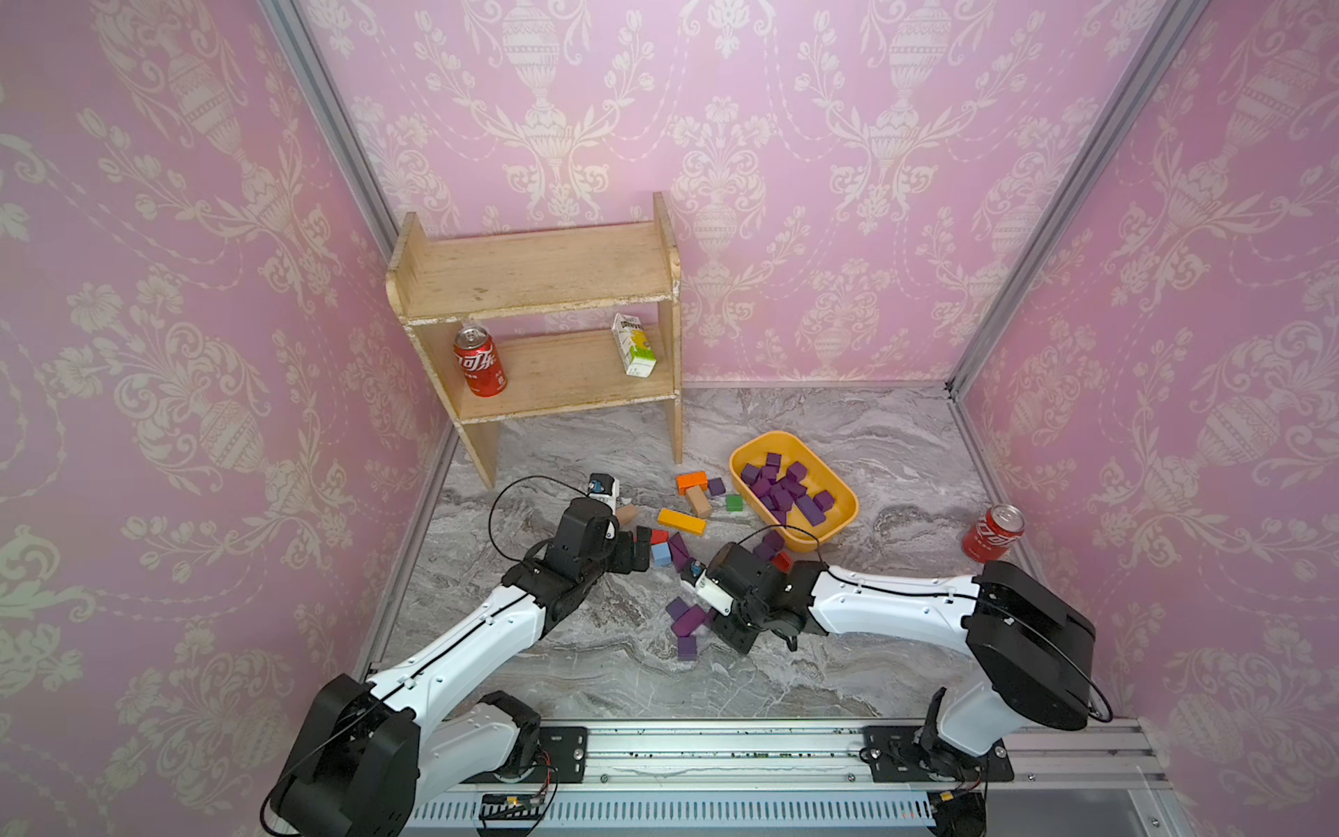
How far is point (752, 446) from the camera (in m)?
1.044
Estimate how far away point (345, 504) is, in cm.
85.9
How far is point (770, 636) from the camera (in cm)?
86.3
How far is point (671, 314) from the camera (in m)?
0.790
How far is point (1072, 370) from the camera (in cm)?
91.5
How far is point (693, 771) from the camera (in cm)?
74.3
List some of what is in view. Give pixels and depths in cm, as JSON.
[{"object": "red cola can on shelf", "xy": [483, 369], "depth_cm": 85.8}, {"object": "wooden two-tier shelf", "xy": [553, 372], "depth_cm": 96.0}, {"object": "tan wood brick upright", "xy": [697, 497], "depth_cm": 101.1}, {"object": "green white juice carton", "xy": [636, 353], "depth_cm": 91.2}]
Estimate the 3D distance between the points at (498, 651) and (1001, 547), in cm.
81.7
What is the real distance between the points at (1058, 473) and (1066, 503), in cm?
5.8
